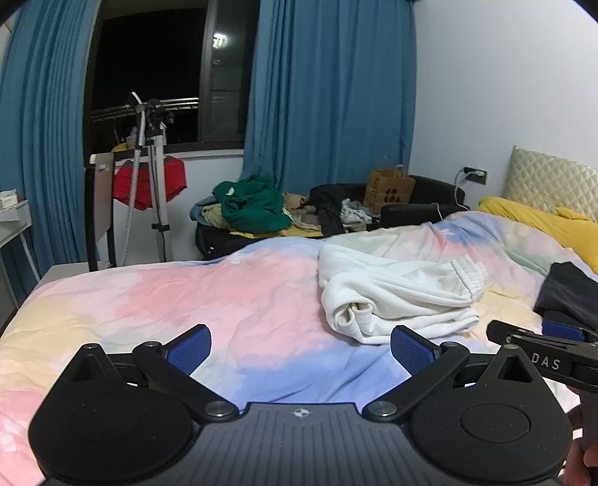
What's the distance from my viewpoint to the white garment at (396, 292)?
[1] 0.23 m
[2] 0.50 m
[2] 0.50 m
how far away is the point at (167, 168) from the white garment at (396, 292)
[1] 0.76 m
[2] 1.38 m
[2] 1.38 m
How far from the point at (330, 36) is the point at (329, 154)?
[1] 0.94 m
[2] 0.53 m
[1] 0.94 m
